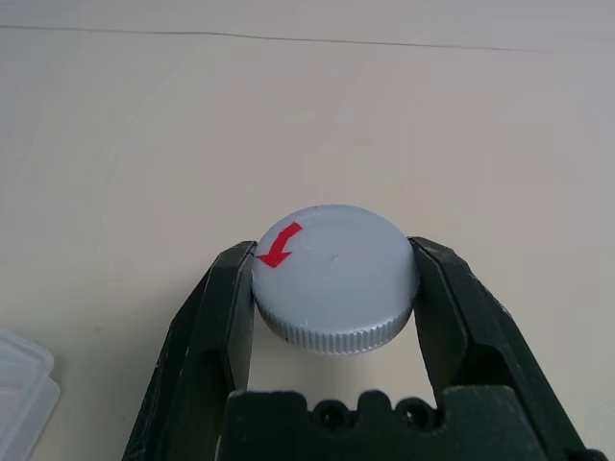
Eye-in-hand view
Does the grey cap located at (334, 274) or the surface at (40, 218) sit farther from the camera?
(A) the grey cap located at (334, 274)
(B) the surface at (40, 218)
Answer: (B)
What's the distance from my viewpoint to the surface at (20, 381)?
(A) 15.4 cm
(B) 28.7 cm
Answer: (A)
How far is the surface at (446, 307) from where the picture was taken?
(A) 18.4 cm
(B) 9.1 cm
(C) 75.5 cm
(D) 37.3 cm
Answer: (B)
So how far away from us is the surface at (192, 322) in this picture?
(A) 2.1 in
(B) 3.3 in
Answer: (B)
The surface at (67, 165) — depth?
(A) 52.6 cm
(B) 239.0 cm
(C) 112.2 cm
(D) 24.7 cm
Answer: (D)
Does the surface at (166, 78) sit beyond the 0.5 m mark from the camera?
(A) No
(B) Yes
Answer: (A)
